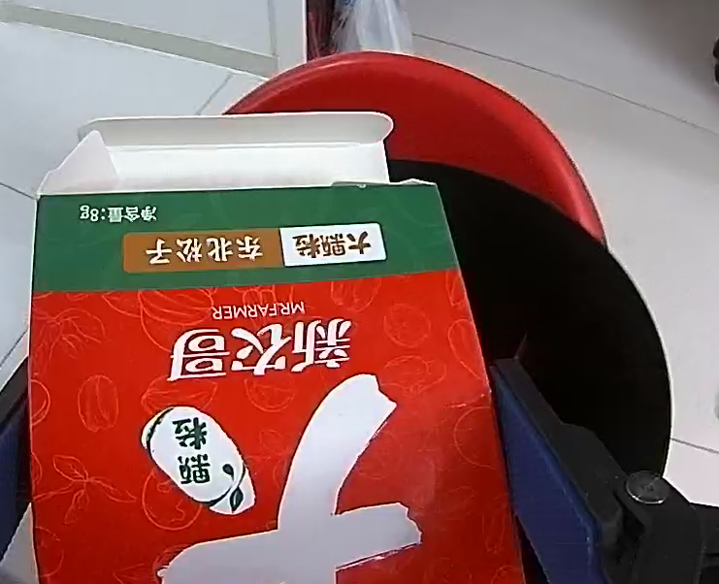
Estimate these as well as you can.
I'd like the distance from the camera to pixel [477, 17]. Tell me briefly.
131.2 centimeters or so.

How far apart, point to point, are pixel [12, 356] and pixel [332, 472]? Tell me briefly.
86.7 centimeters or so.

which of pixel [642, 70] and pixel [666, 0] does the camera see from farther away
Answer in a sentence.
That's pixel [666, 0].

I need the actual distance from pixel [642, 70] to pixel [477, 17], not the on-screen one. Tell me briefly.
Just about 42.8 centimeters.

